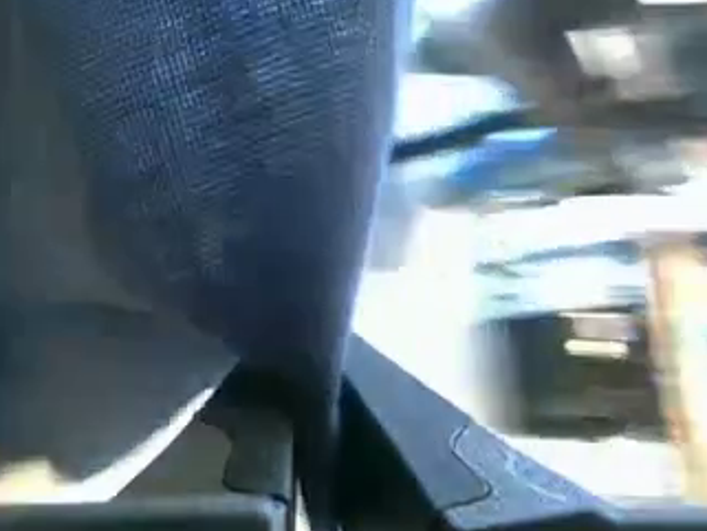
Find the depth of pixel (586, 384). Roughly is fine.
About 273 centimeters

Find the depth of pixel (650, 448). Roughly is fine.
About 268 centimeters

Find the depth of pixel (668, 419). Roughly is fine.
About 266 centimeters

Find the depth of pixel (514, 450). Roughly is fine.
About 7 centimeters

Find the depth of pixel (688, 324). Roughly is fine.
About 256 centimeters

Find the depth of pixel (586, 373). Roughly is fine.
About 273 centimeters

